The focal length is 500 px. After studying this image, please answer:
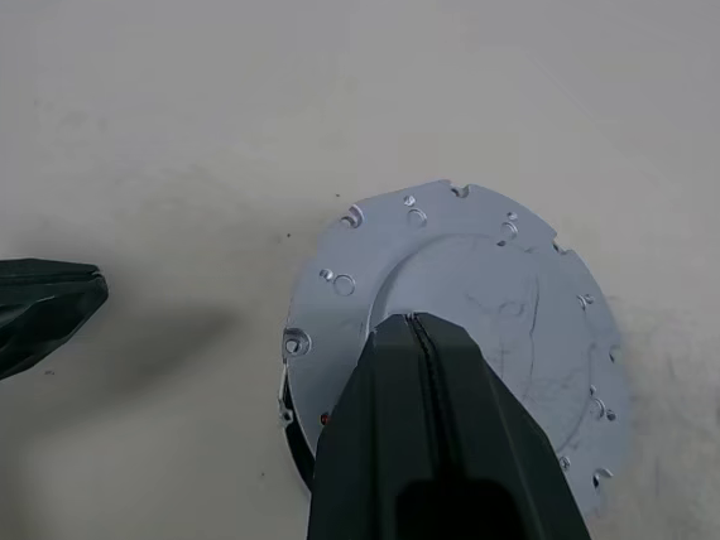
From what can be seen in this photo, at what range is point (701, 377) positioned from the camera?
0.575 ft

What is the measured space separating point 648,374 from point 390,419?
0.151m

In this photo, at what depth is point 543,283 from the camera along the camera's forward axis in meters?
0.119

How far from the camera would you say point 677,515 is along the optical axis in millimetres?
151

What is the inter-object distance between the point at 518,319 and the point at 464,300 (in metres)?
0.014

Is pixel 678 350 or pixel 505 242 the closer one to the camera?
pixel 505 242

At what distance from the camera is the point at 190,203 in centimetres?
23.4

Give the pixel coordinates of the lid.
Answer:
[459,313]

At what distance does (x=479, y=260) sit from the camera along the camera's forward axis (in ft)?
0.379

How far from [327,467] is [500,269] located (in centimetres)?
7.0

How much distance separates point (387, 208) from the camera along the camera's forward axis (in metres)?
0.115

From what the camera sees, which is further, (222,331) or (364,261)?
(222,331)

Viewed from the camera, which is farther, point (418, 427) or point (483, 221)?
point (483, 221)

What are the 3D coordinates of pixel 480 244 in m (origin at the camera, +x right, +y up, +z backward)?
(0.028, 0.006, -0.117)

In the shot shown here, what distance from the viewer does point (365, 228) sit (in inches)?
4.39

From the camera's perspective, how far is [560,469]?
63 millimetres

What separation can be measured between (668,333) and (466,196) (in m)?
0.116

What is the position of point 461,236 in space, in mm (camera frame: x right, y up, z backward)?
(23, 8, -116)
